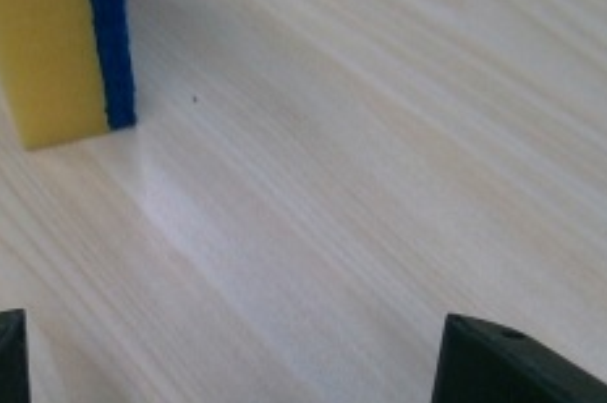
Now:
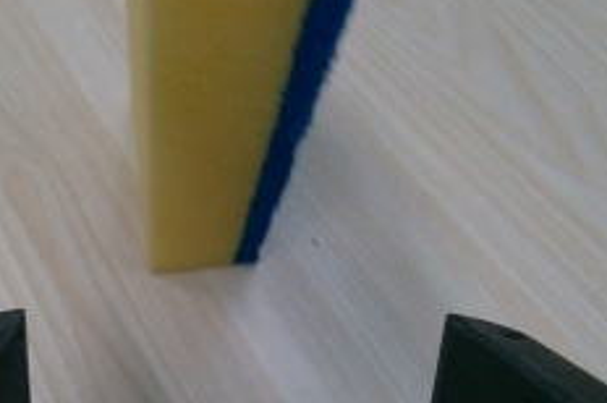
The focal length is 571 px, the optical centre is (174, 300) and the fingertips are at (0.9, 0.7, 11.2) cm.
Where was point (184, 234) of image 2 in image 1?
[48, 111]
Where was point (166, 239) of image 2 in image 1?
[31, 118]
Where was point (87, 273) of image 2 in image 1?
out of view
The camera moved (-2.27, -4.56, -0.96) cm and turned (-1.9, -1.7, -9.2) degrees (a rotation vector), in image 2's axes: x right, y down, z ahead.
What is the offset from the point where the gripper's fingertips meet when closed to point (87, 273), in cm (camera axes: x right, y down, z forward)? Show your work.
Match in image 1: out of view, so can't triangulate
Depth by eye ~ 17.2 cm
Right of the camera = (x - centre x) * depth / focal length = (87 - 174) * 17.2 / 571 = -2.6 cm
Down from the camera = (y - centre y) * depth / focal length = (273 - 300) * 17.2 / 571 = -0.8 cm
Offset = (right, down, depth) - fingertips = (-2.6, -0.8, 17.2) - (0.9, 0.7, 11.2) = (-3.5, -1.5, 6.0) cm
Between the fingers? no
